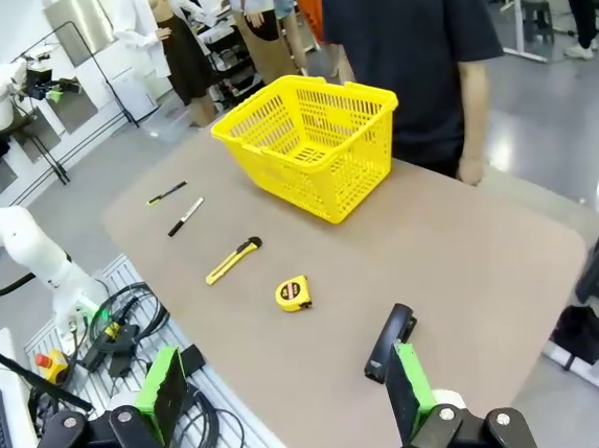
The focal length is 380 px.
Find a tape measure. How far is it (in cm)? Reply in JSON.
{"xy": [293, 296], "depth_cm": 65.9}
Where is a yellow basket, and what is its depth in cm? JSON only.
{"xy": [312, 139], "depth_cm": 96.1}
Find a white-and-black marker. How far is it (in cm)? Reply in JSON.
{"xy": [200, 202], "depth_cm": 98.3}
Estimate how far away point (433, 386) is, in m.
0.488
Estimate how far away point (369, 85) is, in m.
0.926
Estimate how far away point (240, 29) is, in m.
2.161
